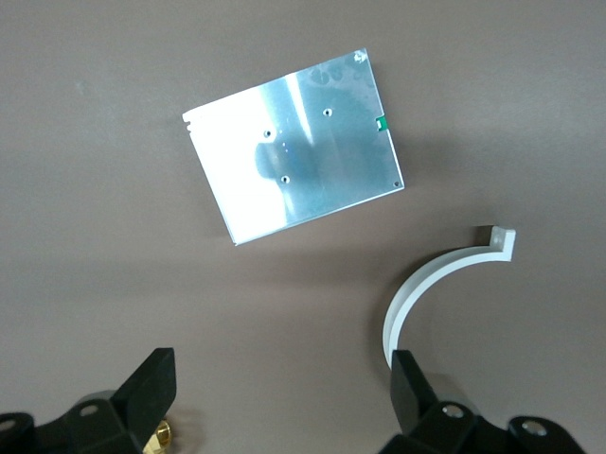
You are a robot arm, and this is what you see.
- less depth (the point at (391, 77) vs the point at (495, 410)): the point at (391, 77)
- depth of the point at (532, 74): 11 in
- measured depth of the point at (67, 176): 11 in
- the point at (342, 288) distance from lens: 13 in
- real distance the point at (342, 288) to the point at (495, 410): 8 in
